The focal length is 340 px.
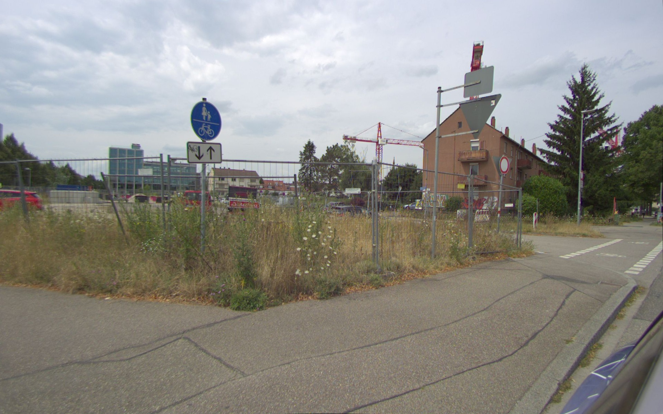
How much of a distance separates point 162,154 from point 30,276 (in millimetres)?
2567

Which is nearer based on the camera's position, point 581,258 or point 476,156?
point 581,258

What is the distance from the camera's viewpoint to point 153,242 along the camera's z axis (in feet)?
19.0

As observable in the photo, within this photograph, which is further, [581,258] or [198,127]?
[581,258]

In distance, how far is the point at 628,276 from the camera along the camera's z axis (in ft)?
24.3

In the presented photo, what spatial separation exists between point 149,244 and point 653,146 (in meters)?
62.5

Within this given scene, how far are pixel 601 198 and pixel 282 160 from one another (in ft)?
156

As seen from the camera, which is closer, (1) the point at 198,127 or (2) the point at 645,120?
(1) the point at 198,127

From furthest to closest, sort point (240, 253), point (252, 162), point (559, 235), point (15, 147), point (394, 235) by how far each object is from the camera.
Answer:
point (15, 147) > point (559, 235) > point (394, 235) > point (252, 162) > point (240, 253)

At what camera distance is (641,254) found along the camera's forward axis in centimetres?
1164

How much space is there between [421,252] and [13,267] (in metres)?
7.10

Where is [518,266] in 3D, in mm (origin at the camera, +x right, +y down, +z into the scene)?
(4170, 1335, 7487)

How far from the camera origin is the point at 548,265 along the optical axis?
25.7 ft

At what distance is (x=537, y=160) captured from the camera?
5527 centimetres

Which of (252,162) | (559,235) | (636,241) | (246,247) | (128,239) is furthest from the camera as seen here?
(559,235)

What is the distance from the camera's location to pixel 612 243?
592 inches

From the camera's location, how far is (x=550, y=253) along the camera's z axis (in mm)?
10649

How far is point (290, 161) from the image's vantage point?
19.1ft

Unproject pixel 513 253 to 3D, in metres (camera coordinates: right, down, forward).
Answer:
(4.95, 1.29, 9.11)

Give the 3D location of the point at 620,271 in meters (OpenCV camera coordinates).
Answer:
(6.85, 1.54, 8.00)

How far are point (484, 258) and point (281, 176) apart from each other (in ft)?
17.6

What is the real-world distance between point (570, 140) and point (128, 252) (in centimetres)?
4946

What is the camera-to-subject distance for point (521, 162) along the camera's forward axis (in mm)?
45928
